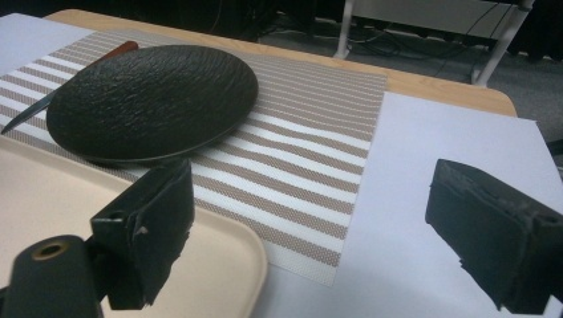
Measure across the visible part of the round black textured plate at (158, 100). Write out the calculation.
True size ~ 20.2 cm
Edge pixels: (47, 125), (256, 83)
Apparent size = sqrt((256 - 47)**2 + (125 - 83)**2) = 213 px
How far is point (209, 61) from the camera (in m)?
0.357
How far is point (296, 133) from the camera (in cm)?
29.4
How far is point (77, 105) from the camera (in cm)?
29.4
